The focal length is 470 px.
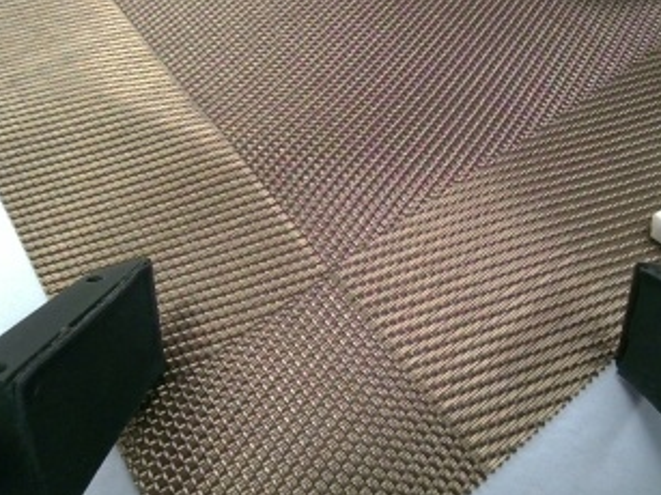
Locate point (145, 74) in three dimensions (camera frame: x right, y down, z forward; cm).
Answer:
(-5.2, -4.9, 13.4)

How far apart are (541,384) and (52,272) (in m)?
0.11

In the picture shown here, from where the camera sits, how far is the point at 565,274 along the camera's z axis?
0.332 ft

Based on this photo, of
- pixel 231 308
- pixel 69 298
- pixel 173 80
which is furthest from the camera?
pixel 173 80

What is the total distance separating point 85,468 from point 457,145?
102 mm

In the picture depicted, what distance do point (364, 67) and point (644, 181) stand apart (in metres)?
0.08

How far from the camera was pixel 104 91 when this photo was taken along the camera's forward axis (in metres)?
0.13

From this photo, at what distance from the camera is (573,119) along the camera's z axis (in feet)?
0.40

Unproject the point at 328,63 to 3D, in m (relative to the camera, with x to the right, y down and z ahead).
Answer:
(0.000, -0.053, 0.134)

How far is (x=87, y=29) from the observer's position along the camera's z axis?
0.473 ft

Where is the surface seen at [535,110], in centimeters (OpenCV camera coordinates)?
(5.5, -3.7, 12.3)

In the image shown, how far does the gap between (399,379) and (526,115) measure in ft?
0.26

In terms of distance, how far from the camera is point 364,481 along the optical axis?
8.5 cm

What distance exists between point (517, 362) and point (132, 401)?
0.07m

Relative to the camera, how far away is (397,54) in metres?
0.14

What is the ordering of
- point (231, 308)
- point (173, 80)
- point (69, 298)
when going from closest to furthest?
1. point (69, 298)
2. point (231, 308)
3. point (173, 80)

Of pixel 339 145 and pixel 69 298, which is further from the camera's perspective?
pixel 339 145

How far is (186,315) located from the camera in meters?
0.10

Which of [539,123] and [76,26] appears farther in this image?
[76,26]

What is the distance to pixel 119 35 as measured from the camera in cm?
14.2

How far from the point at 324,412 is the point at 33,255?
0.08 metres

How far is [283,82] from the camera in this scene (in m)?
0.13

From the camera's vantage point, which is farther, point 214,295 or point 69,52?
point 69,52
